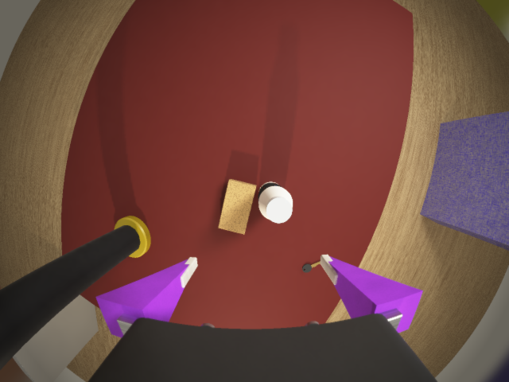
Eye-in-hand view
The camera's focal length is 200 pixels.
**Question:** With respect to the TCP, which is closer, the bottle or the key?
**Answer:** bottle

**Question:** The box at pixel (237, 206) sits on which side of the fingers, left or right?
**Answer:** left

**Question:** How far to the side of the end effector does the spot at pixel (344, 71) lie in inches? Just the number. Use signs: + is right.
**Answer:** +7.1

